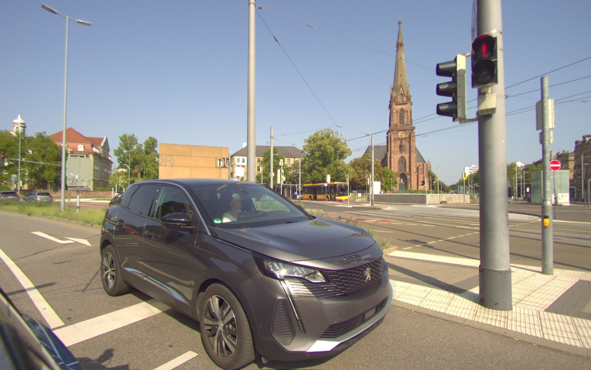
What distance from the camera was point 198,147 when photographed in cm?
4206

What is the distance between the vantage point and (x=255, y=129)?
916 cm

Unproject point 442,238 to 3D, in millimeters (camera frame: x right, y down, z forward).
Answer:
(5017, 1742, 10147)

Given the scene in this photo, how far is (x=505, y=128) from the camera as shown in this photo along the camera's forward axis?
3.67 metres

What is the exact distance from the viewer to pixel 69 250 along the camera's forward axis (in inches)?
304

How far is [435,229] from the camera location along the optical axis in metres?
12.5

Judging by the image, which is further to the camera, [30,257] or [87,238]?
[87,238]

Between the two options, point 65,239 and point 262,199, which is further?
point 65,239

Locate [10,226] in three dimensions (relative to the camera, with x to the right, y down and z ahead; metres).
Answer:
(-12.50, 1.83, 13.69)

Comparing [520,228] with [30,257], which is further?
[520,228]

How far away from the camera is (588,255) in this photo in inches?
286

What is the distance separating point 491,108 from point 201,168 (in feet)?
135

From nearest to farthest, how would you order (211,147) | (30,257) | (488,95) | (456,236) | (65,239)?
(488,95), (30,257), (65,239), (456,236), (211,147)

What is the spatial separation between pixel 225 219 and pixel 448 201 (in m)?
45.1

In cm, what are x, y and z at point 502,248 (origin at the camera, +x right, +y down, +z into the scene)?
(560, 166, 814)

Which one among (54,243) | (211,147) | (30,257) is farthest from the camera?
(211,147)

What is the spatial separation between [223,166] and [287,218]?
40.6m

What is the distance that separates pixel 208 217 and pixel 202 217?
0.48ft

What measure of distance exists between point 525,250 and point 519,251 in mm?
123

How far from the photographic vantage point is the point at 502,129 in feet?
12.1

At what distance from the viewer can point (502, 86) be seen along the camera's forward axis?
3667 millimetres

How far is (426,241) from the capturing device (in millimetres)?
9606

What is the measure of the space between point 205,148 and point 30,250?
35659 mm
